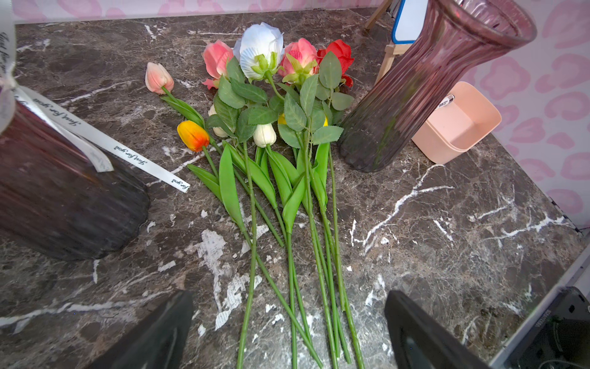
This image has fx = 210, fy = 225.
Q1. Which side edge of the image does the orange tulip at pixel (193, 135) fail to be nearer to than the slim leaf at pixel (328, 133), right or left?
A1. right

Q2. If the image were mirrored left-to-right, which side would the slim leaf be on relative to the orange tulip at pixel (193, 135), left or right?
A2. left

Q3. If the peach tulip at pixel (158, 78) and the red rose at pixel (339, 48) traded places, would the red rose at pixel (339, 48) end up to the right or left of the peach tulip at pixel (158, 78)?
A3. left

Q4. On a round trip from its current spot to the peach tulip at pixel (158, 78) and back, does the gripper's outbound leg head left in the camera view?
A4. yes

